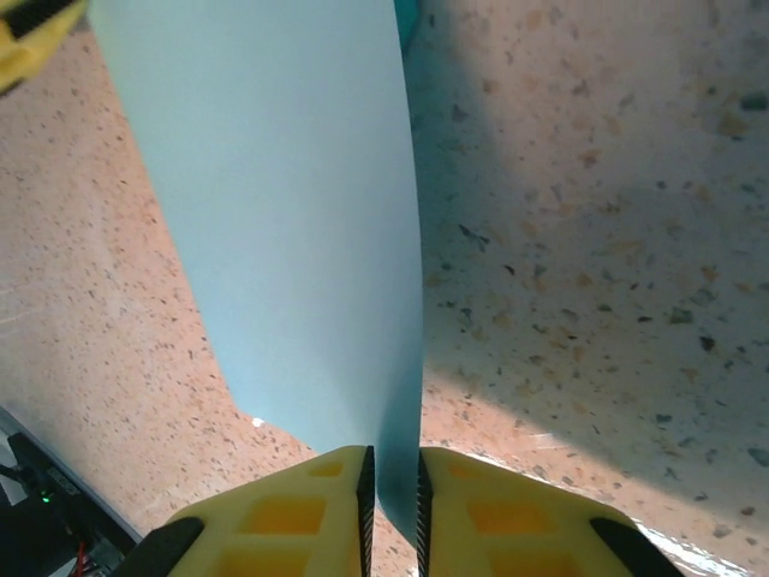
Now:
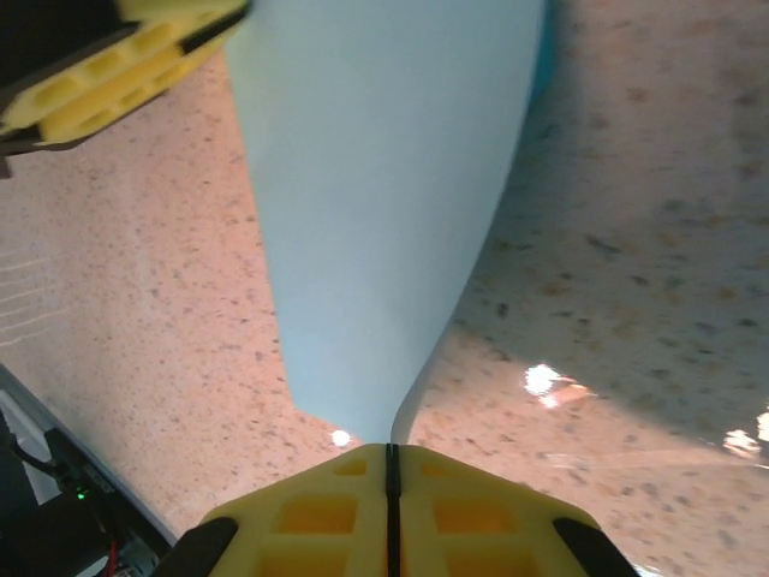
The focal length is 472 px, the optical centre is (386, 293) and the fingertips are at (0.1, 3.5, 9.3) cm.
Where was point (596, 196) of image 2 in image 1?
[464, 188]
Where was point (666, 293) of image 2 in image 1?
[533, 281]
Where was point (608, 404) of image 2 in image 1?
[495, 391]
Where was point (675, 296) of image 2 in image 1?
[541, 283]
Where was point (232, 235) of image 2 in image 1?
[153, 234]
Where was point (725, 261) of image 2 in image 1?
[579, 248]
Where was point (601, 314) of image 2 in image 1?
[480, 303]
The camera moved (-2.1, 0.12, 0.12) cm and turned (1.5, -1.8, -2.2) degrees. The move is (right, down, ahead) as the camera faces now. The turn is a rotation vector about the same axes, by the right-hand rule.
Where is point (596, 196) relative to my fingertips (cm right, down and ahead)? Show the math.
Match in image 1: (464, 188)
Lens distortion: small
With the camera's turn undone = (464, 188) rotated by (-1.5, 1.8, 2.2) degrees = (483, 204)
Disparity in x = 483 - 596 = -113 px
Pixels from centre = 483 - 386 = 97 px
Depth = (focal length * move right - pixels from centre * move ahead) / disparity = (472 * (-2.1) - 97 * 0.12) / (-113) = (-991.2 - 11.64) / (-113) = -1002.84 / (-113) = 8.9 cm
Right of the camera = (x - centre x) * depth / focal length = (596 - 386) * 8.9 / 472 = 4.0 cm
Down from the camera = (y - centre y) * depth / focal length = (196 - 293) * 8.9 / 472 = -1.8 cm
Offset = (right, down, depth) - fingertips = (4.0, -1.8, 8.9) - (0.1, 3.5, 9.3) = (3.9, -5.3, -0.4) cm
Between the fingers? no
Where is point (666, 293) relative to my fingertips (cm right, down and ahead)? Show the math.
Match in image 1: (533, 281)
Lens distortion: small
With the camera's turn undone = (533, 281) rotated by (-1.5, 1.8, 2.2) degrees = (550, 299)
Disparity in x = 550 - 666 = -116 px
Pixels from centre = 550 - 386 = 164 px
Depth = (focal length * move right - pixels from centre * move ahead) / disparity = (472 * (-2.1) - 164 * 0.12) / (-116) = (-991.2 - 19.68) / (-116) = -1010.88 / (-116) = 8.7 cm
Right of the camera = (x - centre x) * depth / focal length = (666 - 386) * 8.7 / 472 = 5.2 cm
Down from the camera = (y - centre y) * depth / focal length = (293 - 293) * 8.7 / 472 = 0.0 cm
Offset = (right, down, depth) - fingertips = (5.2, 0.0, 8.7) - (0.1, 3.5, 9.3) = (5.1, -3.5, -0.6) cm
Between the fingers? no
